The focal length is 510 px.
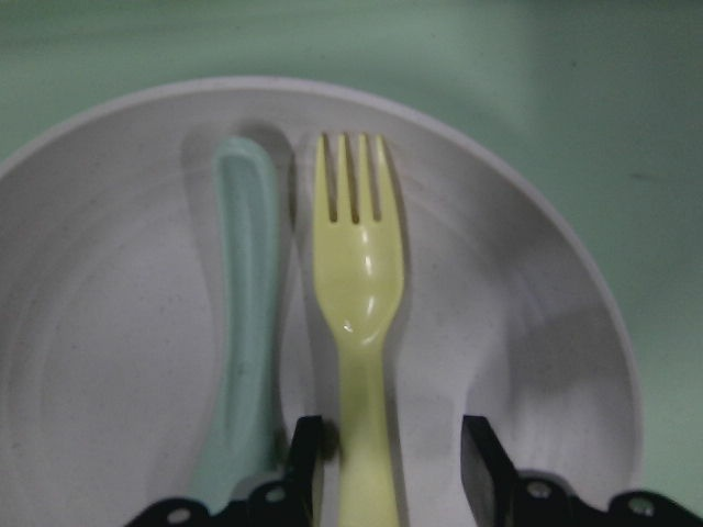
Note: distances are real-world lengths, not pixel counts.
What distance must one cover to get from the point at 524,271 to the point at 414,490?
0.08 m

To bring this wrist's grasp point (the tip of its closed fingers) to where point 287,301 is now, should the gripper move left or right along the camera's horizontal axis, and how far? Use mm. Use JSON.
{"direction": "left", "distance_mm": 31}

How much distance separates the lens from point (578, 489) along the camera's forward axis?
15.7cm

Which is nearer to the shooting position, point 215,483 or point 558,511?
point 558,511

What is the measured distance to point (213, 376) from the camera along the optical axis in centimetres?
15.5

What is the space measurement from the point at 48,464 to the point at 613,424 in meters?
0.17

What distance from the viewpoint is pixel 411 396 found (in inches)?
6.24

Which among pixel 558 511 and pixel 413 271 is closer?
pixel 558 511

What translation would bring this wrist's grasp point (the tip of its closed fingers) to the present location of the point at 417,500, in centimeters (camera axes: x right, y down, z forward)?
(0.9, 1.9, 0.5)

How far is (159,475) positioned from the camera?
160 millimetres

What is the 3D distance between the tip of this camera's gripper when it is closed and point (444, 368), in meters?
0.03

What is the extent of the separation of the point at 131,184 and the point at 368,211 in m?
0.06

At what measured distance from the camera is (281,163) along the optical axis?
140 millimetres

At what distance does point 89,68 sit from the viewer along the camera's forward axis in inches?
5.56

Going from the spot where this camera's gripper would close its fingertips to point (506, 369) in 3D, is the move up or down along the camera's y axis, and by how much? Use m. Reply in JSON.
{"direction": "up", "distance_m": 0.025}

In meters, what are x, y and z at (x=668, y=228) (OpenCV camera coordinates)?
(0.095, -0.010, 0.154)

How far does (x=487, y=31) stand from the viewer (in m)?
0.14

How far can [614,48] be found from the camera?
0.14 meters

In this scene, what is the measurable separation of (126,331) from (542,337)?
12.3 cm

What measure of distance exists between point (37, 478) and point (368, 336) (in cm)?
11.3

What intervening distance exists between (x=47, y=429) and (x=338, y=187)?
116 mm

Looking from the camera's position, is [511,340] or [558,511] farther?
[511,340]

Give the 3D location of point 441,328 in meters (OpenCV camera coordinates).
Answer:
(0.026, 0.020, 0.154)

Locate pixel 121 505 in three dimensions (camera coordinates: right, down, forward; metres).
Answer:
(-0.074, 0.077, 0.161)

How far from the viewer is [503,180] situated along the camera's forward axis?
125mm
